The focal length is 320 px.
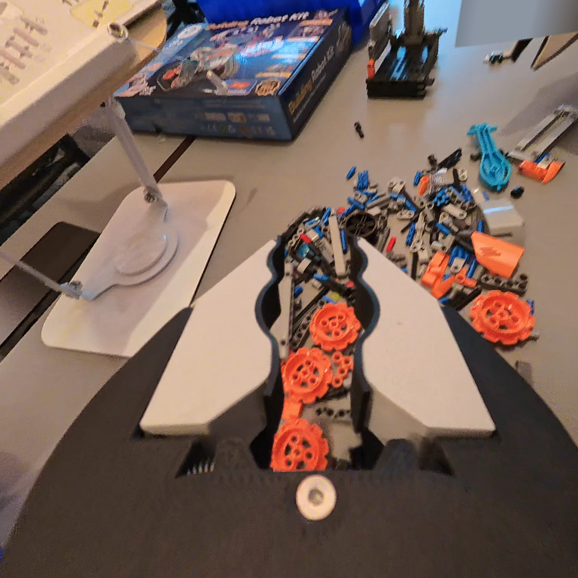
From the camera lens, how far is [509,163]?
285mm

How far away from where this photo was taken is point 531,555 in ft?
0.138

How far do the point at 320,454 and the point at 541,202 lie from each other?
0.897ft

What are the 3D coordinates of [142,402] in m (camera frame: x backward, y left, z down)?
(-0.072, 0.030, 0.023)

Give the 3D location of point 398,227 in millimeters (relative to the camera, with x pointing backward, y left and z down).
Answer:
(-290, -105, -59)

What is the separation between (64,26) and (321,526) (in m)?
0.335

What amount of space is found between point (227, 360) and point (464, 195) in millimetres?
288

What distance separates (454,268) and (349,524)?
24.4 centimetres

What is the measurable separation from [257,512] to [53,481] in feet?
0.121

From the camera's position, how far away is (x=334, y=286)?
0.274m

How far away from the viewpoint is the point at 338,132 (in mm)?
388

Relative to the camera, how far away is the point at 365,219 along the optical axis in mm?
286

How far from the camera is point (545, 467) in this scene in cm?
5.4

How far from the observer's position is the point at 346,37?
0.449m

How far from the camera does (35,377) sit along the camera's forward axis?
0.339 m

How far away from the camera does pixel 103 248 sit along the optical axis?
402 millimetres

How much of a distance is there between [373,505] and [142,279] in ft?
1.129

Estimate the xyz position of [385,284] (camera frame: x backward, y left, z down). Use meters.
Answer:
(-0.100, -0.032, -0.002)
